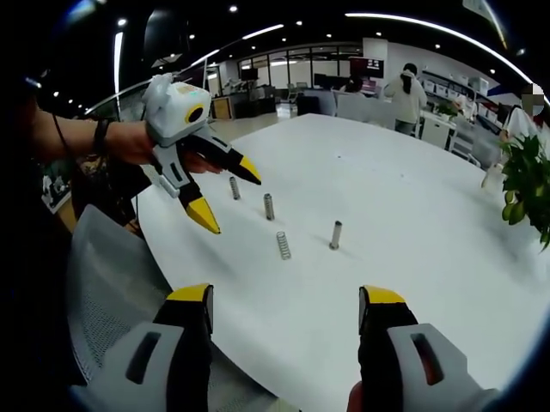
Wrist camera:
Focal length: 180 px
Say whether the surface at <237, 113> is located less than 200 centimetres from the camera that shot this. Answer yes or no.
No.
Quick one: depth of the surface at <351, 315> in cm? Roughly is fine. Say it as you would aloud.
Twenty-one centimetres.
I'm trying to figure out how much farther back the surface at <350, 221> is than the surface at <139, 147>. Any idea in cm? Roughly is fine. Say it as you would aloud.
Sixteen centimetres.
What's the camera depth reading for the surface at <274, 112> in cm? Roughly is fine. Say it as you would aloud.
Four hundred ninety-three centimetres.
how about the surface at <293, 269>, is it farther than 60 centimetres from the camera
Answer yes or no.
No.
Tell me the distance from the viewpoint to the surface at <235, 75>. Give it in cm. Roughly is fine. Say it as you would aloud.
Four hundred seventy-nine centimetres.
